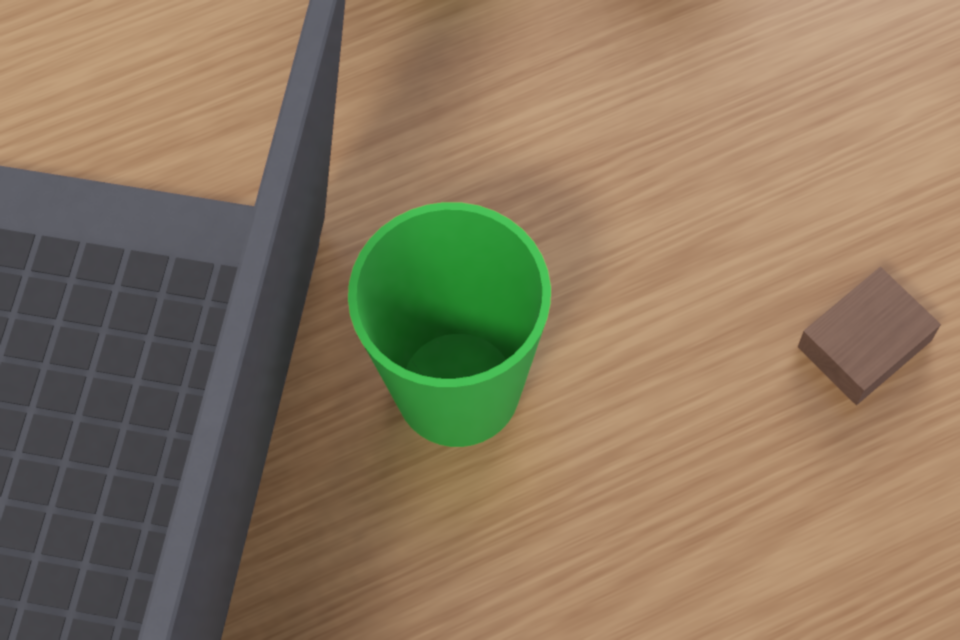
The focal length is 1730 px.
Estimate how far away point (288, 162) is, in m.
0.505
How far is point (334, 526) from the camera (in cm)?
67.4
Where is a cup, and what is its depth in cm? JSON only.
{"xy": [451, 317], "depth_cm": 69.0}
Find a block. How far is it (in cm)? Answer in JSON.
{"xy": [868, 335], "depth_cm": 68.3}
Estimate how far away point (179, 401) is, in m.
0.683
